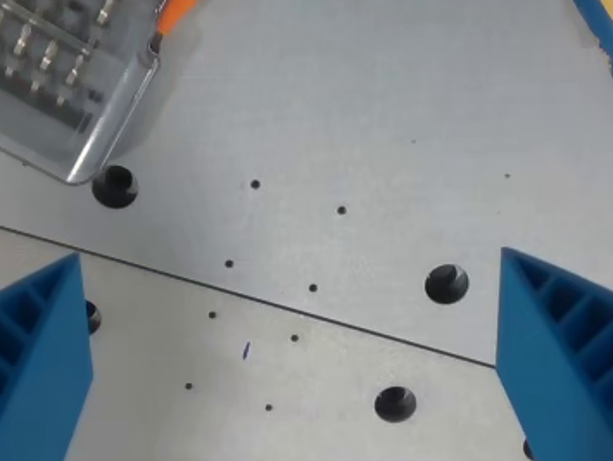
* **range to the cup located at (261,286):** no cup in view
* **pixel of the grey metal table:** (346,135)
* **point (97,230) → point (577,111) length:** 19.4 centimeters
* **estimated depth of point (192,416):** 45.2 centimeters
